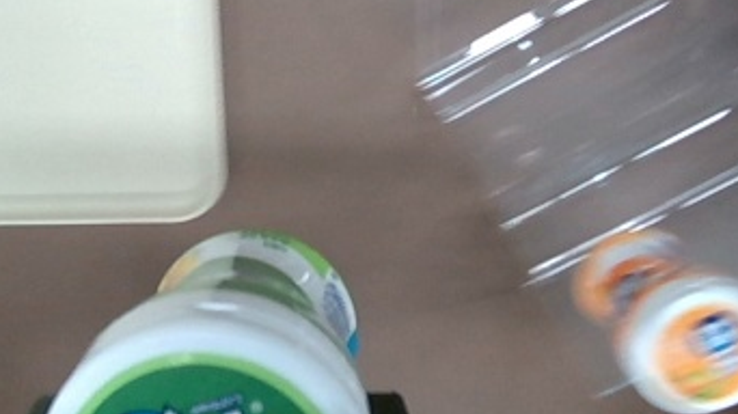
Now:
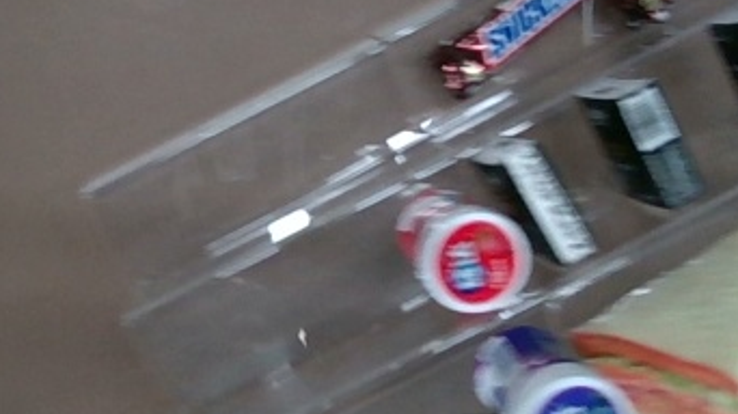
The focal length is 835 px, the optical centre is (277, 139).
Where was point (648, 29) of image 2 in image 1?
out of view
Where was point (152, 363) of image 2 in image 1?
[437, 173]
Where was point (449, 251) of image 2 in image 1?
out of view
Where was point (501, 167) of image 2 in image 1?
out of view
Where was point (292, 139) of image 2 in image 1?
out of view
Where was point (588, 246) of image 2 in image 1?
out of view
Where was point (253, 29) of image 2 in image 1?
out of view
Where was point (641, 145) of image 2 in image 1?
out of view
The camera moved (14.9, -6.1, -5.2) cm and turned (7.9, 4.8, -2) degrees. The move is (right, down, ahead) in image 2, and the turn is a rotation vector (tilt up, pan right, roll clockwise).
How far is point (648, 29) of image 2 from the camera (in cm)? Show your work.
In image 1: out of view, so can't triangulate
Depth by eye ~ 58.5 cm
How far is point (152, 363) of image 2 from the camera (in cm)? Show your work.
In image 1: (437, 173)
Lens distortion: small
With the camera's turn undone = (437, 173) rotated by (-7.9, -4.8, 2) degrees = (364, 293)
Disparity in x = 364 - 152 = 212 px
Pixels from centre = 364 - 277 = 87 px
Depth = (focal length * move right - pixels from centre * move ahead) / disparity = (835 * 14.9 - 87 * (-5.2)) / 212 = (12441.5 - (-452.4)) / 212 = 12893.9 / 212 = 60.8 cm
